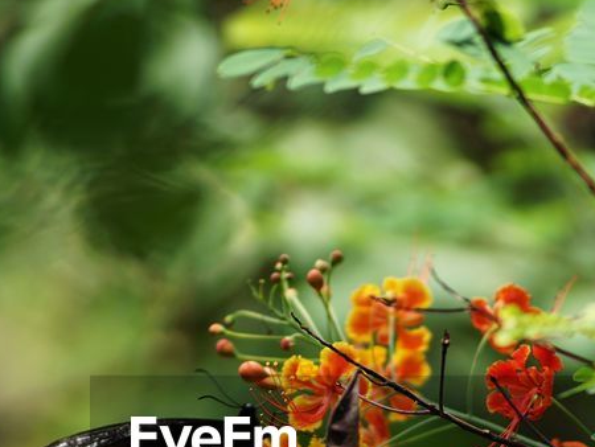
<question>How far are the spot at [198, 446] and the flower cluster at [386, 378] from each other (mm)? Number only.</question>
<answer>98</answer>
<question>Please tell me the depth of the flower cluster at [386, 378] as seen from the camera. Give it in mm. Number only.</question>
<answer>664</answer>
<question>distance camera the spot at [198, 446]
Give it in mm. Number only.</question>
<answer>725</answer>
